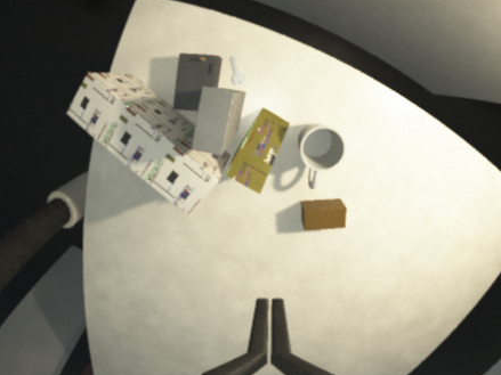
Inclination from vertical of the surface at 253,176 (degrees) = 38
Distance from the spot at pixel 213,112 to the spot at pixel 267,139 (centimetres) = 16.7
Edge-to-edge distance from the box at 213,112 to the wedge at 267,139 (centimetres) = 1.6
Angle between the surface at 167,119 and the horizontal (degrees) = 90
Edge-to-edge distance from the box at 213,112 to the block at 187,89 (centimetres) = 1.3
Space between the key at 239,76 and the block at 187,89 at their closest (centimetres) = 1.5
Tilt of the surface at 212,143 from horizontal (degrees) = 0
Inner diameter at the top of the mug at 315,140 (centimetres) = 6.5
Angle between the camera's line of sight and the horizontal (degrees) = 70
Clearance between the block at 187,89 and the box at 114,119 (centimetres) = 0.7
